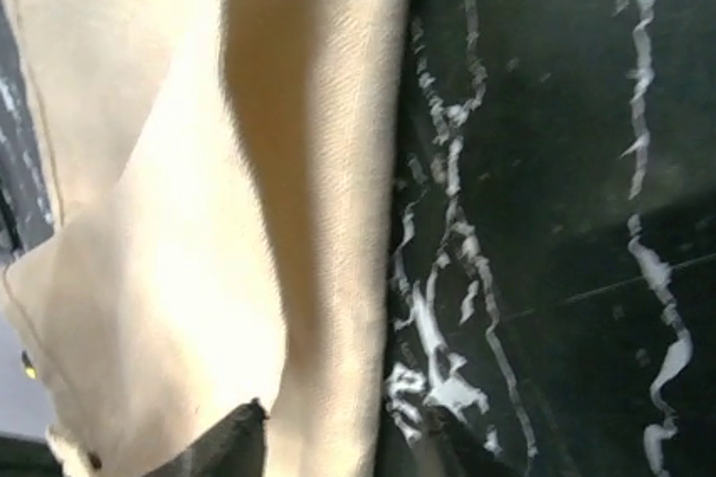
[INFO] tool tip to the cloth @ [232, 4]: 92 mm
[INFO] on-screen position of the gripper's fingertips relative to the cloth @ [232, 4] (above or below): below
